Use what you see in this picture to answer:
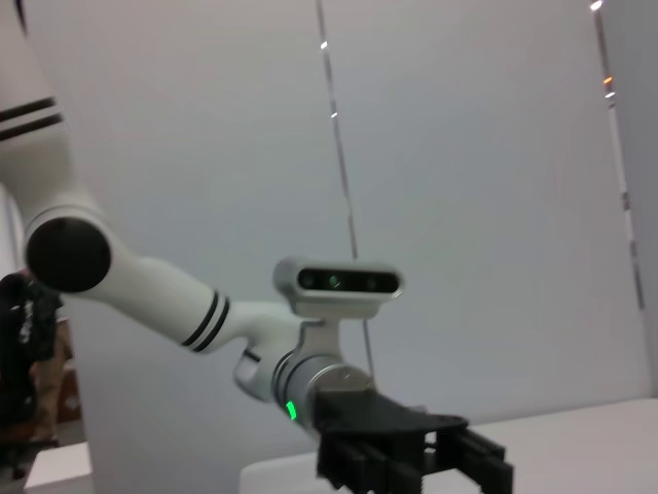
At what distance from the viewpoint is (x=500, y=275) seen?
904 mm

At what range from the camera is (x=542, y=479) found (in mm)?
665

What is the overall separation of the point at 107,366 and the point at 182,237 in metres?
0.206

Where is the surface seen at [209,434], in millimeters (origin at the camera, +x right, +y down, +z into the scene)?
(-177, 260, 874)

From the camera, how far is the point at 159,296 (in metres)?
0.516

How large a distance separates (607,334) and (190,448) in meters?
0.615

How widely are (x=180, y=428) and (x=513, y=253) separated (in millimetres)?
534

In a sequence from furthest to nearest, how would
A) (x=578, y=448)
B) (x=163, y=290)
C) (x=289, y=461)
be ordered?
1. (x=289, y=461)
2. (x=578, y=448)
3. (x=163, y=290)

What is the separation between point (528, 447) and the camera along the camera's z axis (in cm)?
76.6

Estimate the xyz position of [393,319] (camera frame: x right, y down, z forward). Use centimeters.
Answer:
(8.3, 10.3, 89.8)

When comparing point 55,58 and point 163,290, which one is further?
point 55,58

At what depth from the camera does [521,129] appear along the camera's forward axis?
905 mm

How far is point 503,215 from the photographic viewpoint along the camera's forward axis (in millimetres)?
904

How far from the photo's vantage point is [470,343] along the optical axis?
90.2 cm

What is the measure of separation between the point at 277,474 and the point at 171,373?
20.7 centimetres

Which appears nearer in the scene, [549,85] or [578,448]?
[578,448]

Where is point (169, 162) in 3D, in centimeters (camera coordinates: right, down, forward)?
(-23.4, -12.1, 87.7)

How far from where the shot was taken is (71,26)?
0.872m

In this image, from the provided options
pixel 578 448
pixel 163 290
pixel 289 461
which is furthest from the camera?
pixel 289 461

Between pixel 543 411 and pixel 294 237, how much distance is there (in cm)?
43.7

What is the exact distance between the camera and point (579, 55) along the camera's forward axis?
0.909 meters

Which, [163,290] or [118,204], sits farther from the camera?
[118,204]

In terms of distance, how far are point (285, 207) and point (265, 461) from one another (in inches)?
13.97
